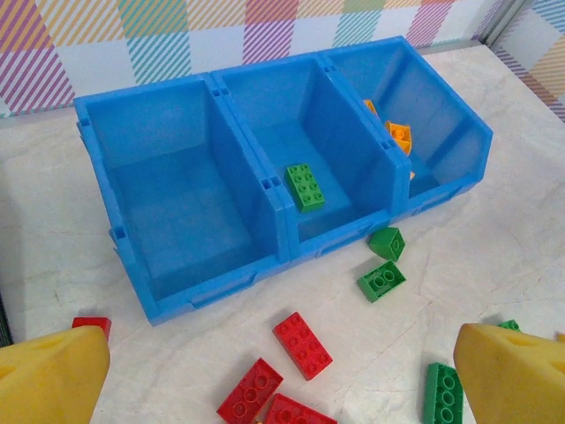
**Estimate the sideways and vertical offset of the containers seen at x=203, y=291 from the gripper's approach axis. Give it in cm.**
Move the gripper 7.3 cm left and 14.6 cm down.

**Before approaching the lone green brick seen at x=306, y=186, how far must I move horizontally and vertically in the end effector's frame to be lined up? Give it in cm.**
It's 3.9 cm right and 10.0 cm down.

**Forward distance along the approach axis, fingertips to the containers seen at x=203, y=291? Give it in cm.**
Looks like 20.4 cm.

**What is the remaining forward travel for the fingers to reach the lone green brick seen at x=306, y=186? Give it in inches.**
The lone green brick seen at x=306, y=186: 14.4 in.

